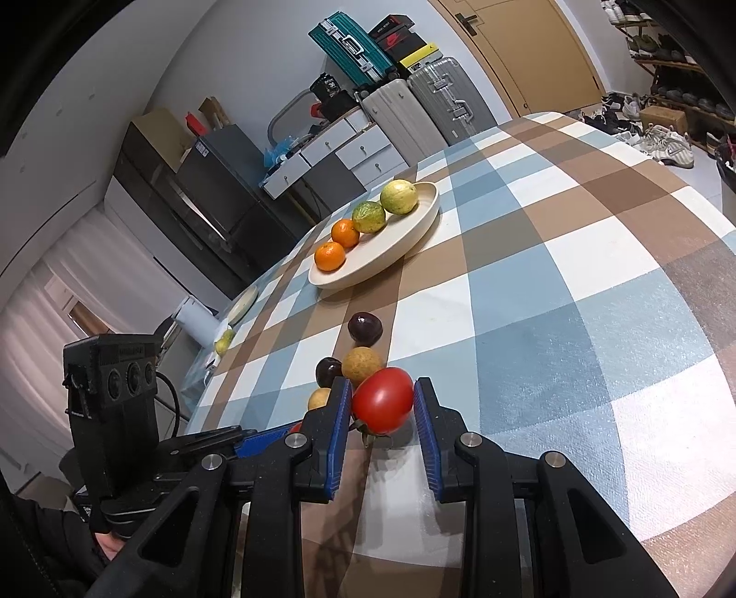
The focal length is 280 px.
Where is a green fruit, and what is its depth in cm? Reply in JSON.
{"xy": [369, 216], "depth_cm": 35.3}
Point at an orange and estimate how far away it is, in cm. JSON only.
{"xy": [330, 254], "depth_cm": 36.2}
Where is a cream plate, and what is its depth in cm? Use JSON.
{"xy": [379, 260], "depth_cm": 26.4}
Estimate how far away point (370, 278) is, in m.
0.305
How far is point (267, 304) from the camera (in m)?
0.512
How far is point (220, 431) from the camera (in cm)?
18.5
